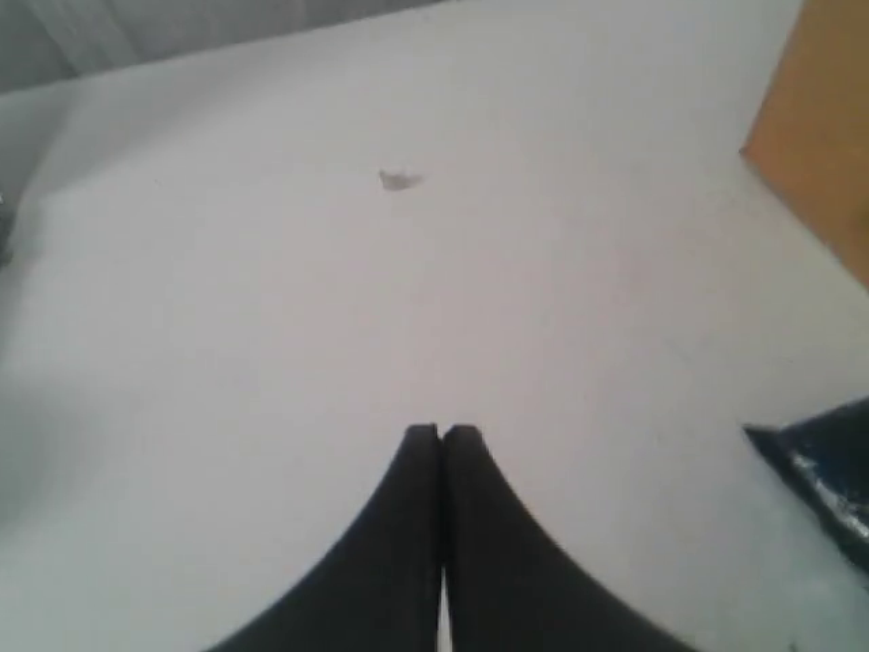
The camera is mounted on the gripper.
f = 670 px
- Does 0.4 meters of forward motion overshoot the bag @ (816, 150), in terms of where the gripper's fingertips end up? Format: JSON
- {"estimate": true}
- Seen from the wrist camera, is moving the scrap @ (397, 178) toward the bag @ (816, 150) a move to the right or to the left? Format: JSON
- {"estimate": "right"}
